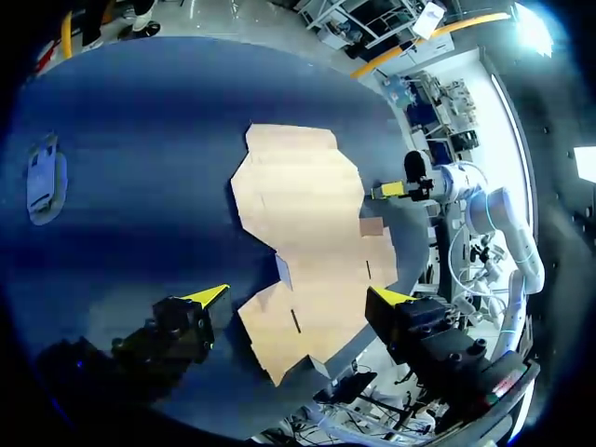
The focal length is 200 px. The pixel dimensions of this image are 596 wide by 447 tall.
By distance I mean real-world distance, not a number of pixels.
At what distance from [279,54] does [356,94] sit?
256 millimetres

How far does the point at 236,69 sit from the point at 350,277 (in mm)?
412

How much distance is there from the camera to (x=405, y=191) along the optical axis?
1.170ft

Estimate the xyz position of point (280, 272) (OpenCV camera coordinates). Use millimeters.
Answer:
(-25, 70, 249)

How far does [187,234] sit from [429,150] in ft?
14.809

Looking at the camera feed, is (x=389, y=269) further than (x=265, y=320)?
Yes

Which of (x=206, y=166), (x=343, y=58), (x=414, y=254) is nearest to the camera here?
(x=206, y=166)

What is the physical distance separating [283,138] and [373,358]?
2279 mm

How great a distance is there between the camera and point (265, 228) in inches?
9.58

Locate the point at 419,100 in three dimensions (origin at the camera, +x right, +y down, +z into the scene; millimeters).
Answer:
(2606, -2580, 3114)

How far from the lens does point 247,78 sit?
0.254 metres

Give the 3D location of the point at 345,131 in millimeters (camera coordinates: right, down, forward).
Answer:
(100, -188, 389)

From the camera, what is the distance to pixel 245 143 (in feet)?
0.793

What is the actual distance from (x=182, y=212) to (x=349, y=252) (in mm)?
270

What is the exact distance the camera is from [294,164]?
286 millimetres

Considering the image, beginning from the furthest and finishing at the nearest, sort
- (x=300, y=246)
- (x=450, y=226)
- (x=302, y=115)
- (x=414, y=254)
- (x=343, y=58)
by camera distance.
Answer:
(x=343, y=58) → (x=450, y=226) → (x=414, y=254) → (x=302, y=115) → (x=300, y=246)

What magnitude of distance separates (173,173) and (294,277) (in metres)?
0.202

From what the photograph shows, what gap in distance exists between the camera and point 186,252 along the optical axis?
183 mm

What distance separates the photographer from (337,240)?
32.1 centimetres

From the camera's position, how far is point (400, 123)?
295.3 cm

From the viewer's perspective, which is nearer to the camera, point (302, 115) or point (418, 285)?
point (302, 115)

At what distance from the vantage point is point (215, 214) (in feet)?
0.685

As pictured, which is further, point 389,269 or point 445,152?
point 445,152
